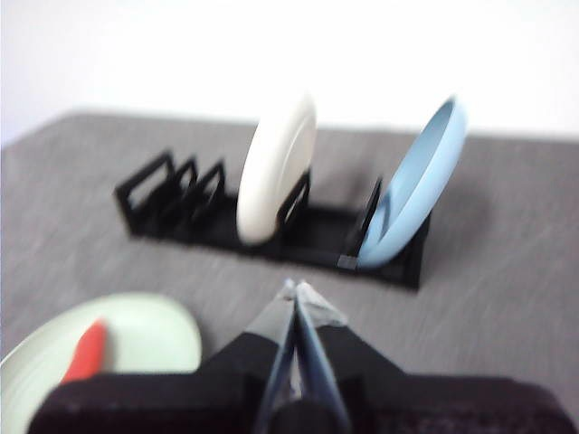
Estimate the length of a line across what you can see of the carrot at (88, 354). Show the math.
Actual size ≈ 3.2 cm
Opposite edges: (75, 348), (104, 361)
Size in pixels = √((104 − 75)² + (361 − 348)²) = 32 px
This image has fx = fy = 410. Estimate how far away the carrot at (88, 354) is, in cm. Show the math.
Depth = focal length × actual size / size in pixels = 410 × 3.2 / 32 = 41.0 cm
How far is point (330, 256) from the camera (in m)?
0.490
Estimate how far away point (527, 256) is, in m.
0.483
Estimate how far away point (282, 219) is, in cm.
48.9
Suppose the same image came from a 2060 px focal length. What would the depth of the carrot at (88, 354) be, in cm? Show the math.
Depth = focal length × actual size / size in pixels = 2060 × 3.2 / 32 = 206.0 cm
